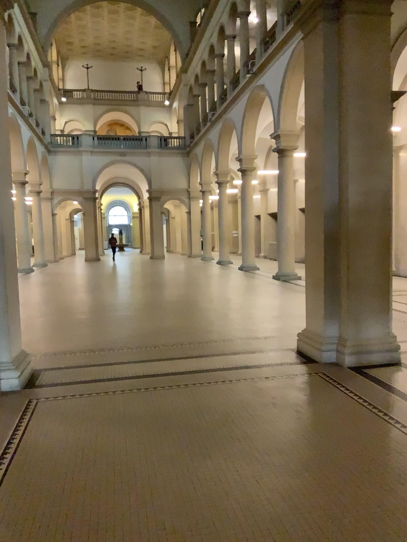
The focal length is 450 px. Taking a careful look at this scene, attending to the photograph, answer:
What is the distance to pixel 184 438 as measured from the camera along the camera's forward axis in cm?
341

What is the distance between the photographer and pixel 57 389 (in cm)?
446

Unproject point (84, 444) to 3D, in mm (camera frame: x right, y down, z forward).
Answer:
(-872, 1330, 3336)

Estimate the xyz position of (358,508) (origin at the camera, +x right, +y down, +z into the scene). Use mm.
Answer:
(859, 1344, 2490)

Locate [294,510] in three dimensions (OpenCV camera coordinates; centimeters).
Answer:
(51, 136, 249)

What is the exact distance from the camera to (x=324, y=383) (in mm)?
4523

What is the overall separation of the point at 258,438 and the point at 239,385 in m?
1.18

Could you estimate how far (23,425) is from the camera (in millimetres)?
3654

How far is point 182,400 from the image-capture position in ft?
13.8

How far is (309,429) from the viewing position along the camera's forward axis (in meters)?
3.49

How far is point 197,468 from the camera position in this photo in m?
2.97

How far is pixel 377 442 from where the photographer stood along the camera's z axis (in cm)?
326

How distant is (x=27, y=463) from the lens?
307 centimetres

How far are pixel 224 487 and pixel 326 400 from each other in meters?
1.67
